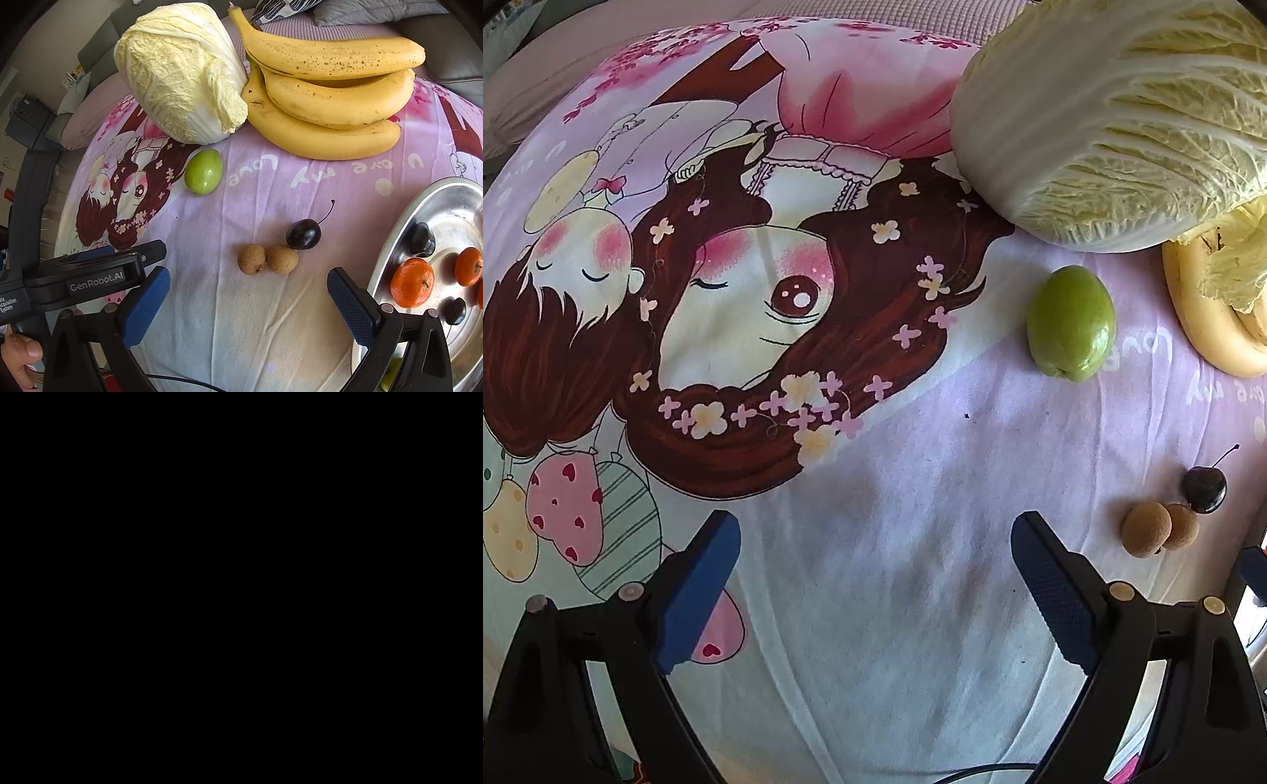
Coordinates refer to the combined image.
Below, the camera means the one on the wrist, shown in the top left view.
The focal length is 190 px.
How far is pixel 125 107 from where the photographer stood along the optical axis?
0.399m

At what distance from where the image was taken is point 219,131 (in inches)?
7.39

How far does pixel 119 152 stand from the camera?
29.9cm

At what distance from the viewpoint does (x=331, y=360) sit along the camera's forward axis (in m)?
0.101

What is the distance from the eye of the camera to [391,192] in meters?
0.135

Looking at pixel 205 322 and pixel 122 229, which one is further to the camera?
pixel 122 229

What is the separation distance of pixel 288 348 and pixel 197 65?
0.768 feet

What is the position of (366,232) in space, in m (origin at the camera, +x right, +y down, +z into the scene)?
(0.106, 0.029, 0.134)

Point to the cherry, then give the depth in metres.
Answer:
(303, 234), 0.135 metres

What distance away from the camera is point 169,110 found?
0.143 m

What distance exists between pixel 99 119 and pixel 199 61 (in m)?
0.831

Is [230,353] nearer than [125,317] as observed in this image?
No

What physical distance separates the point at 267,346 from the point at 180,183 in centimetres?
20.0

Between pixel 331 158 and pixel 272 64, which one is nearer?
pixel 272 64

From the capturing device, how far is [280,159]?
18.7cm

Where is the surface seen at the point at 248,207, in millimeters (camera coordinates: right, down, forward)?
(6, 11, 180)

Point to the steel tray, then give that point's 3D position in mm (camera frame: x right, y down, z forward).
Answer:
(397, 229), at (112, 21, 100)

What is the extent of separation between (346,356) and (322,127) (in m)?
0.205

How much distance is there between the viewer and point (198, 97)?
0.135 metres
